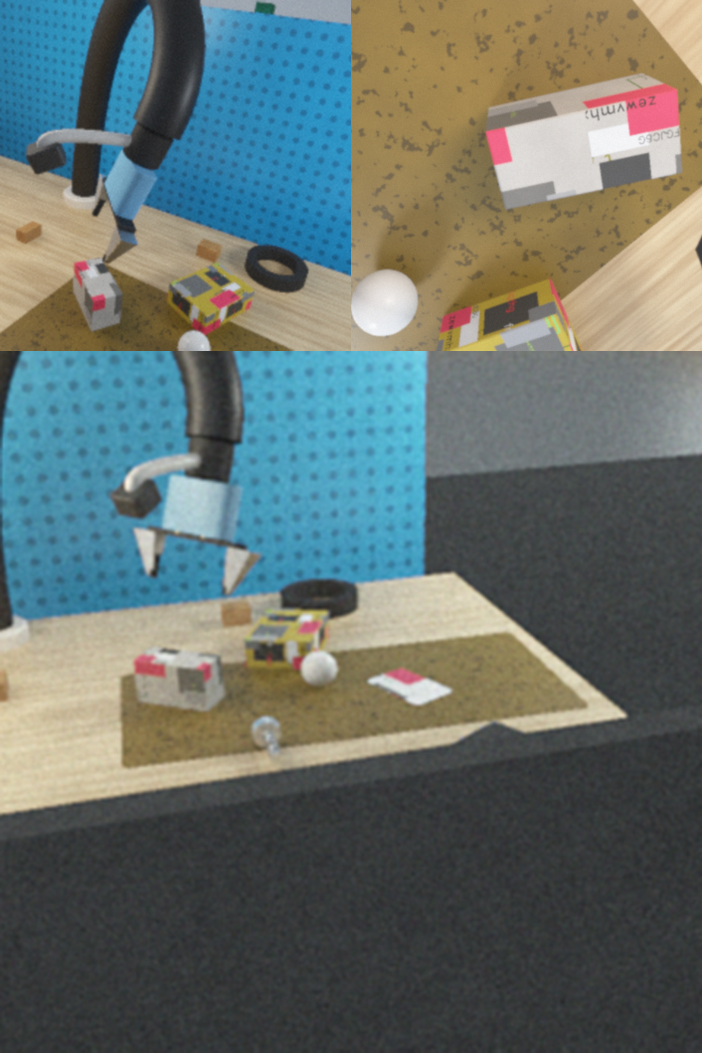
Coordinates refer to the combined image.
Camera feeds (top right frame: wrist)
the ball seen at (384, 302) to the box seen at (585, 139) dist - 0.15m
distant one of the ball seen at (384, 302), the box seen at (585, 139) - The ball
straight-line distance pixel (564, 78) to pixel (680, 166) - 0.08m
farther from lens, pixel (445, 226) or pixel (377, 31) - Pixel (445, 226)
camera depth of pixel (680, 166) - 0.20m
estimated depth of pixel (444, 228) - 0.26m
